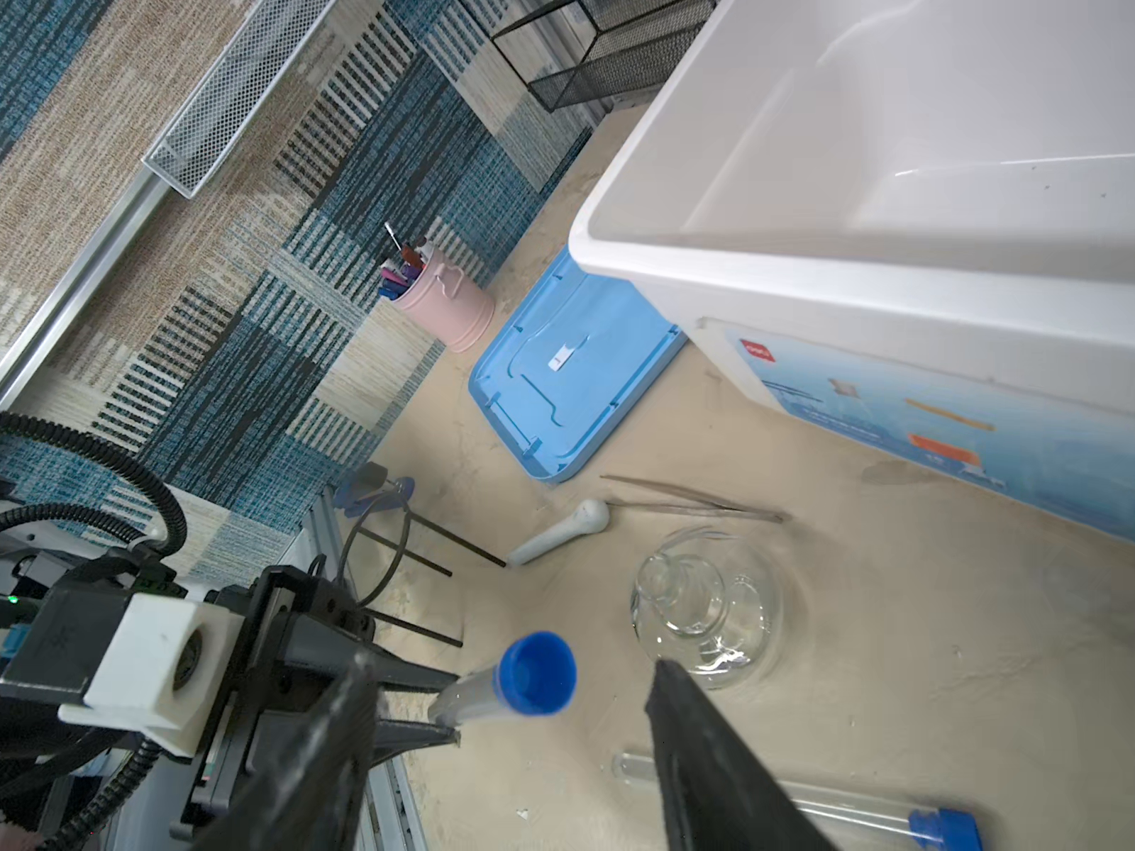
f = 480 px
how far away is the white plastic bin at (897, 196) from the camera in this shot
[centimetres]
32.4 cm
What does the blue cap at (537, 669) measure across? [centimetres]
1.9 cm
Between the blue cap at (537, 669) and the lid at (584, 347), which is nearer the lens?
the blue cap
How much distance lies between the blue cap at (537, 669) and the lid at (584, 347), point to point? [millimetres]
407 mm
